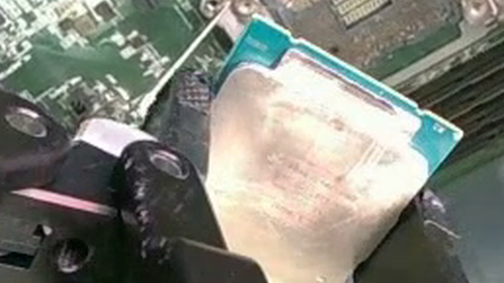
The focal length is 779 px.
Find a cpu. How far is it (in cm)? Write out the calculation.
Pixel: (311, 174)
Opposite edges: (214, 95), (389, 227)
Span in the image = √((389 − 214)² + (227 − 95)²) = 219 px
True span ≈ 4.2 cm
Depth = focal length × true span ÷ span in the image = 779 × 4.2 ÷ 219 = 14.9 cm
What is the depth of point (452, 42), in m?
0.29
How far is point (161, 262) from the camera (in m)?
0.09
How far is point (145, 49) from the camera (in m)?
0.30
